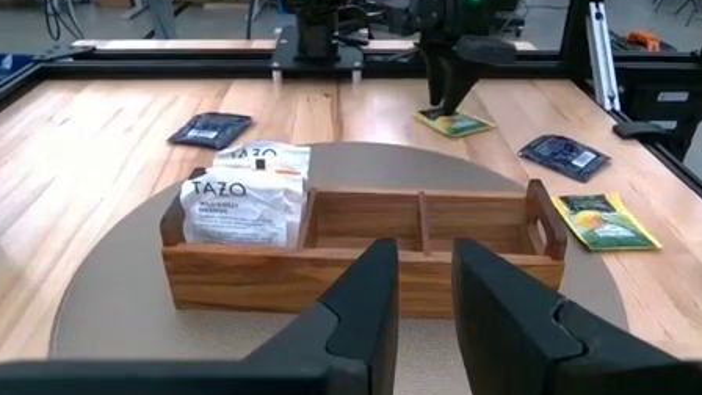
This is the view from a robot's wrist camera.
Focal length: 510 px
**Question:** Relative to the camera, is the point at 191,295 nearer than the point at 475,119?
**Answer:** yep

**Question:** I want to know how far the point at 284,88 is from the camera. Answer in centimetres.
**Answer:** 66

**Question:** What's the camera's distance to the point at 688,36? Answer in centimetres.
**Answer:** 300

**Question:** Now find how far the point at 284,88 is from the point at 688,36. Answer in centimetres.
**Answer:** 332

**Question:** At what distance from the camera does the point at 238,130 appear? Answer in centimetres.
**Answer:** 55

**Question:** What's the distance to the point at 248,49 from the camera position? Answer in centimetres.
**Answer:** 74

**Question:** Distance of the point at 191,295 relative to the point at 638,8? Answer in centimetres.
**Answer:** 424

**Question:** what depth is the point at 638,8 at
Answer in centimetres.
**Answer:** 360

